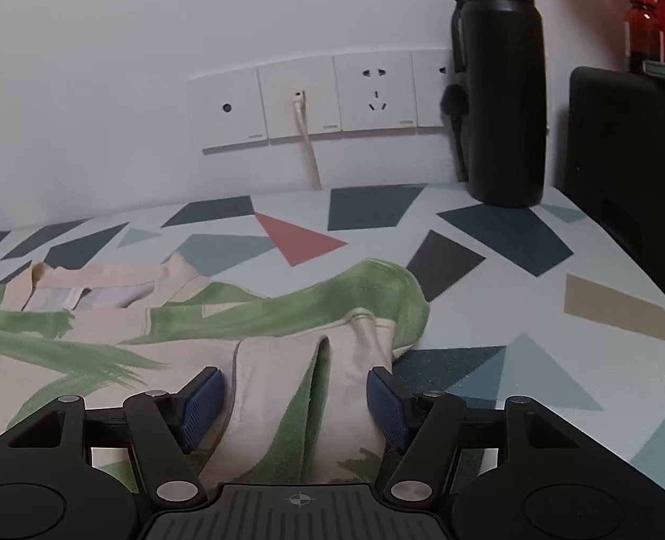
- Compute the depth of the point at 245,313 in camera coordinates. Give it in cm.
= 20.6
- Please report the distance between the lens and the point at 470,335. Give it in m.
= 0.215
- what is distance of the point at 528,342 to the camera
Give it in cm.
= 20.3
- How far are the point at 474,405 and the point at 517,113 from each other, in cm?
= 28.2
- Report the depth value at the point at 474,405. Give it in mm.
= 171
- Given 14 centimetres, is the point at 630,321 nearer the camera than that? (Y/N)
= N.
